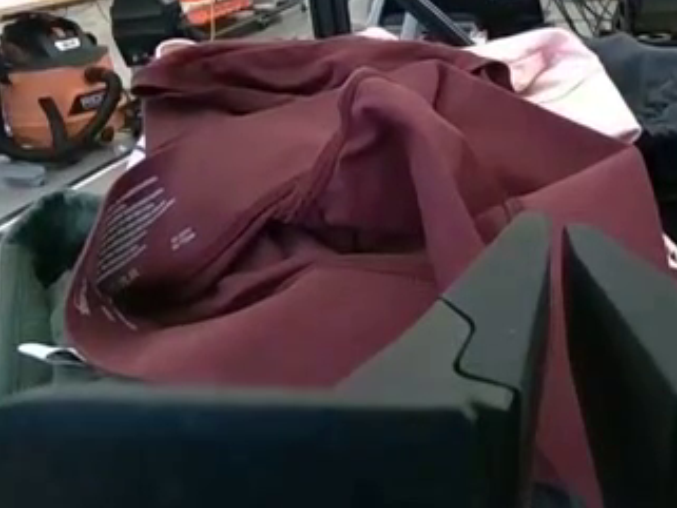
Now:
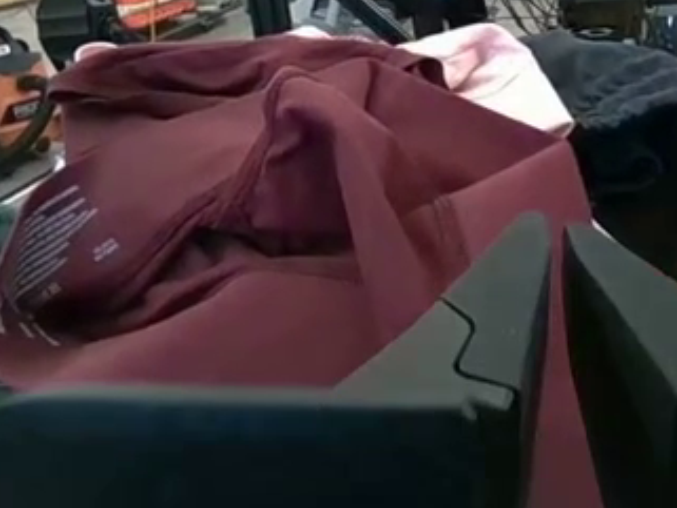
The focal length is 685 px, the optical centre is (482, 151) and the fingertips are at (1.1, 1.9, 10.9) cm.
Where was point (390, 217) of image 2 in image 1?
[464, 217]
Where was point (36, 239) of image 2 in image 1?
[118, 226]
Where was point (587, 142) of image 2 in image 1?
[653, 148]
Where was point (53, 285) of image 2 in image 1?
[132, 271]
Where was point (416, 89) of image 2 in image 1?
[484, 92]
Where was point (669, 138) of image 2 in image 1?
out of view
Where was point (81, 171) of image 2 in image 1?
[160, 163]
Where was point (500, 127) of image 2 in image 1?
[568, 132]
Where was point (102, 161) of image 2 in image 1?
[180, 153]
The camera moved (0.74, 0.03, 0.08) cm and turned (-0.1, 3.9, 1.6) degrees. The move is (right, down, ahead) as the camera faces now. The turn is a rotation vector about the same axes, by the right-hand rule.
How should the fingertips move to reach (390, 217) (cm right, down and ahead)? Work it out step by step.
Match in image 1: (464, 217)
Lens distortion: small
Corrected for the turn = (464, 217) rotated by (0.1, -3.9, -1.6) degrees = (419, 217)
Parallax in x = 419 − 390 = 29 px
Pixels from centre = 419 − 482 = -63 px
Depth = (focal length × move right − pixels from centre × move ahead) / parallax = (685 × 0.74 − (-63) × 0.08) / 29 = (506.9 − (-5.04)) / 29 = 511.94 / 29 = 17.7 cm
Right of the camera = (x − centre x) × depth / focal length = (390 − 482) × 17.7 / 685 = -2.4 cm
Down from the camera = (y − centre y) × depth / focal length = (217 − 151) × 17.7 / 685 = 1.7 cm
Offset = (right, down, depth) − fingertips = (-2.4, 1.7, 17.7) − (1.1, 1.9, 10.9) = (-3.5, -0.2, 6.8) cm
Between the fingers? no
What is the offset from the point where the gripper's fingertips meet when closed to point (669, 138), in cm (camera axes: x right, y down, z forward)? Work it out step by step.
Match in image 1: out of view, so can't triangulate
Estimated depth ≈ 28.3 cm
Right of the camera = (x − centre x) × depth / focal length = (669 − 482) × 28.3 / 685 = 7.7 cm
Down from the camera = (y − centre y) × depth / focal length = (138 − 151) × 28.3 / 685 = -0.5 cm
Offset = (right, down, depth) − fingertips = (7.7, -0.5, 28.3) − (1.1, 1.9, 10.9) = (6.6, -2.4, 17.4) cm
Between the fingers? no
